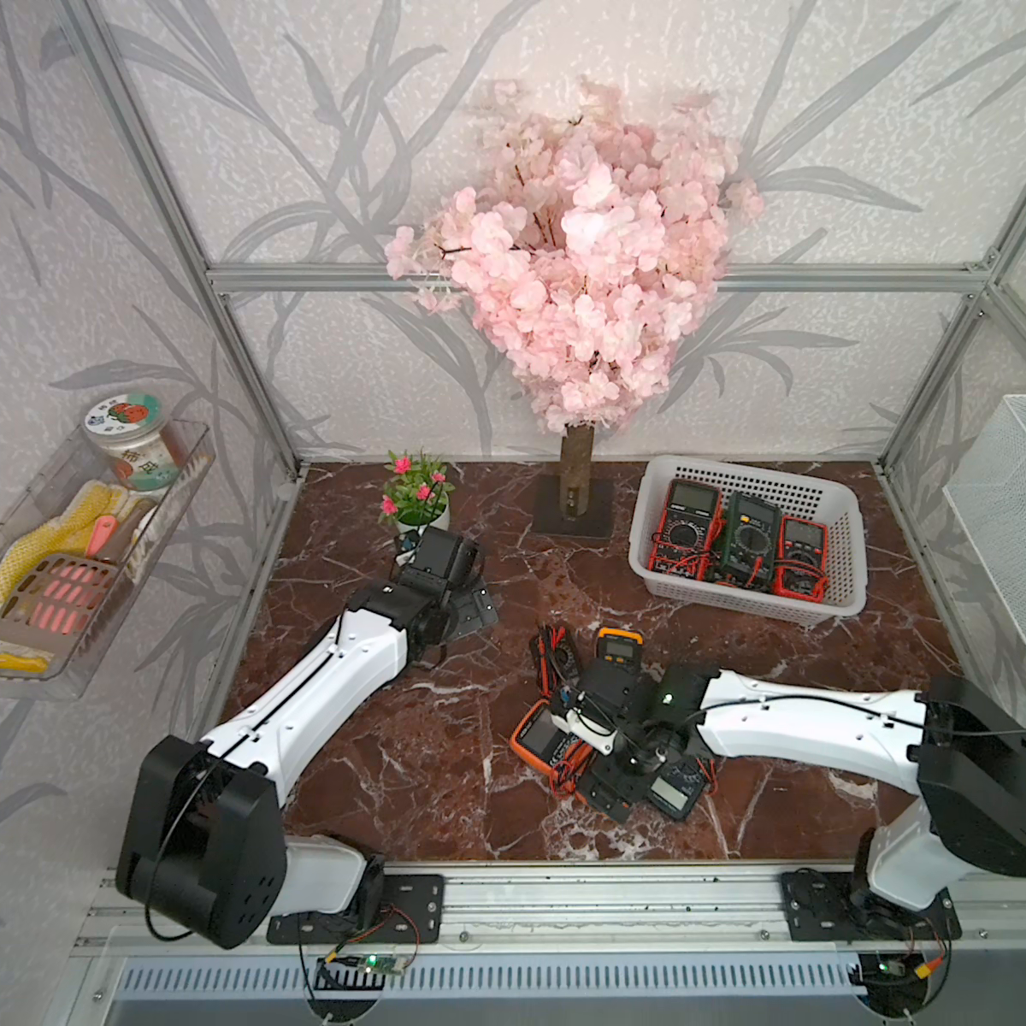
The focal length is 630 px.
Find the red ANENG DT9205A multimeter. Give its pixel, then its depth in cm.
(686, 540), 100.3 cm
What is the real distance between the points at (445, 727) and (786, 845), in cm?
47.6
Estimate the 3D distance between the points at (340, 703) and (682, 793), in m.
0.492
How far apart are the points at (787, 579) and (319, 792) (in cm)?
73.5
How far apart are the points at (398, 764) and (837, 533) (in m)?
0.770
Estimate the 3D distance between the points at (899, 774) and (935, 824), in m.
0.045
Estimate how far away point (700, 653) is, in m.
0.973
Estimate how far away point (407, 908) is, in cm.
74.2
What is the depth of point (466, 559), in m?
0.692
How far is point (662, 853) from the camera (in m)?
0.796
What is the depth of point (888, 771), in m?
0.468
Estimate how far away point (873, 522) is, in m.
1.146
